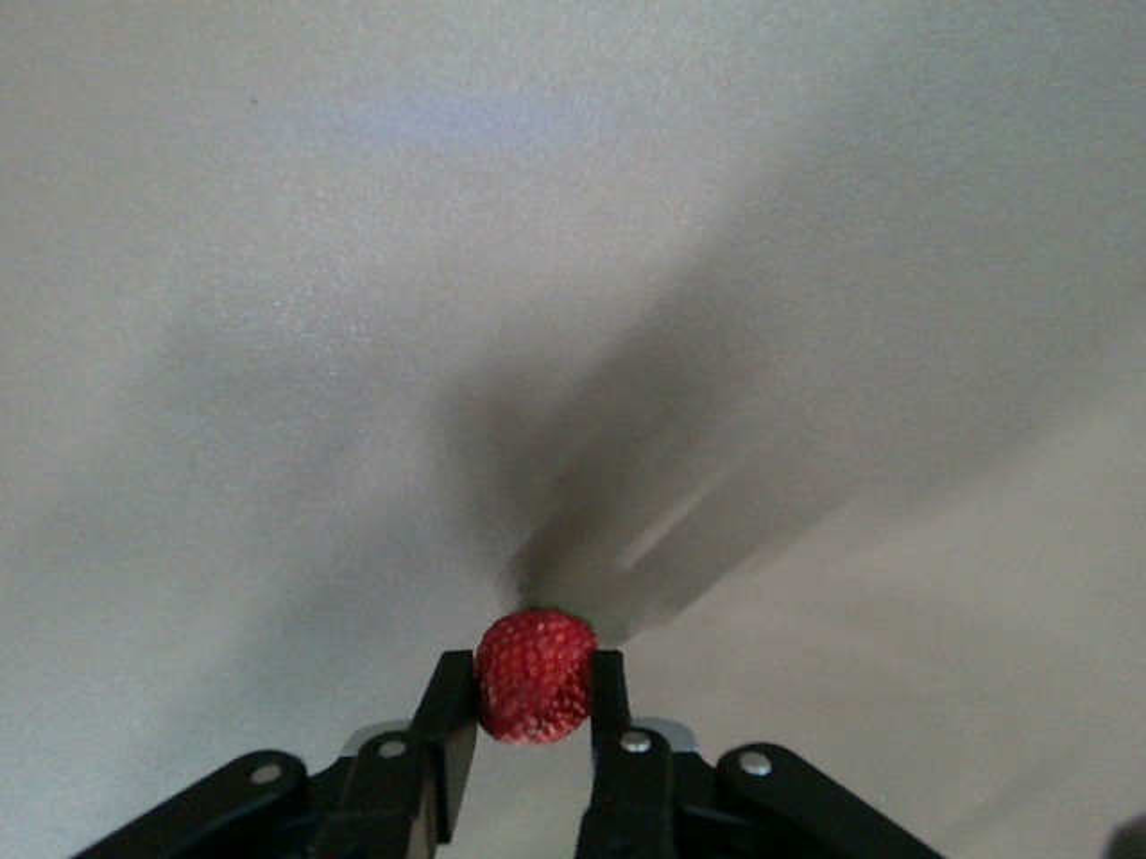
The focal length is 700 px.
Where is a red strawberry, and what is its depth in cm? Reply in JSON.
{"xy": [538, 657], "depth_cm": 15.3}
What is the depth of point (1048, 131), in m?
0.14
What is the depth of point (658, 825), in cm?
8.9
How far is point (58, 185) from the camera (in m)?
0.14
